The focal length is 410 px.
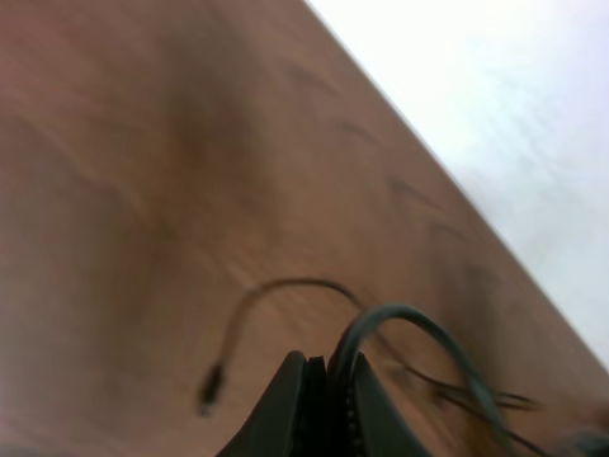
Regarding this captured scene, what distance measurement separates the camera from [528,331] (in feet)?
2.33

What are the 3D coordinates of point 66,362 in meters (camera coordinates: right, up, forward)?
(-0.186, -0.105, 0.330)

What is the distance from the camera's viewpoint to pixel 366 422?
6.4 cm

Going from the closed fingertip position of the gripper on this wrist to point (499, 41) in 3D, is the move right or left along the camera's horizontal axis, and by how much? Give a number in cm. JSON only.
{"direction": "right", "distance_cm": 21.6}

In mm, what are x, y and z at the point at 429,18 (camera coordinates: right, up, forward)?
(145, 244, 469)

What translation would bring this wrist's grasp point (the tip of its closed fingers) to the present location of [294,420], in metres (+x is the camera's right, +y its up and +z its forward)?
(-0.006, 0.002, -0.026)

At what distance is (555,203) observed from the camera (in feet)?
1.93

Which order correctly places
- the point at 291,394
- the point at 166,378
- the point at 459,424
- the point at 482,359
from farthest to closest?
the point at 482,359 > the point at 459,424 > the point at 166,378 > the point at 291,394

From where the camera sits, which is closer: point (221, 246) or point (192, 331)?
point (192, 331)

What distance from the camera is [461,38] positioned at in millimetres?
469

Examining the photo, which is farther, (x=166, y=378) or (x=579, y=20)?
(x=579, y=20)

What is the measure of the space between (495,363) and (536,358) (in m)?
0.13

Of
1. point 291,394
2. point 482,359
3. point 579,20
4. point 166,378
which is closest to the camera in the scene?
point 291,394

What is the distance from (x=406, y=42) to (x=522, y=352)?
54.2cm

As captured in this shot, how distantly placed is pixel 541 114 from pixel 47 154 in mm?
531

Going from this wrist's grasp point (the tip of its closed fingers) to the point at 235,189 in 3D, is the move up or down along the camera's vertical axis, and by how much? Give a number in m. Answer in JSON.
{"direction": "up", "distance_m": 0.074}

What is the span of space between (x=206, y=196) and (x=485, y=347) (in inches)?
19.32

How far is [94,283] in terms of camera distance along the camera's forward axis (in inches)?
13.75

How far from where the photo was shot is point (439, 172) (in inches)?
24.96

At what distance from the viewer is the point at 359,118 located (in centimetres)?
55.4

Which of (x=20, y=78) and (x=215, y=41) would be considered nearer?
(x=20, y=78)

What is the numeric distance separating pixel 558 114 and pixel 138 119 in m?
0.47

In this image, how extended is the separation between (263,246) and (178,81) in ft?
0.61

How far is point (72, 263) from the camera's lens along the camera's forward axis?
0.34m

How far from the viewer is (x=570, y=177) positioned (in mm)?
543

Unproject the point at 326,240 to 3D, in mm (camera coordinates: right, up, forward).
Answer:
(27, -14, 491)

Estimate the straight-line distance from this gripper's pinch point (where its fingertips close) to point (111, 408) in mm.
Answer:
315
